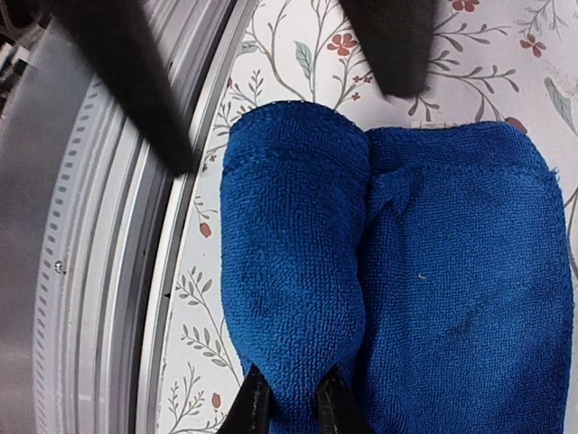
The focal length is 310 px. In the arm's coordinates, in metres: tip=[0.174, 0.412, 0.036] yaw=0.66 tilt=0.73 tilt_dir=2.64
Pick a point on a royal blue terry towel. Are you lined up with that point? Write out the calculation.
Royal blue terry towel: at (295, 174)
Where the gripper would land if lowered straight down: (294, 372)
Offset right in the picture ≈ 0.008 m
Offset up in the picture ≈ 0.062 m
Picture right, in the arm's axes = (cos(yaw), sin(yaw)) = (cos(0.66), sin(0.66)) = (0.790, 0.613)
Picture up, in the arm's axes = (-sin(yaw), cos(yaw)) = (-0.613, 0.790)
Move = offset right × picture right + offset up × picture up = 0.008 × (0.790, 0.613) + 0.062 × (-0.613, 0.790) = (-0.032, 0.054) m
New position = tip + move = (0.174, 0.412) + (-0.032, 0.054) = (0.142, 0.466) m
Length of the move = √((-0.032)² + 0.054²) = 0.063 m
Lined up (within 0.02 m)? 0.063 ≥ 0.02, so no
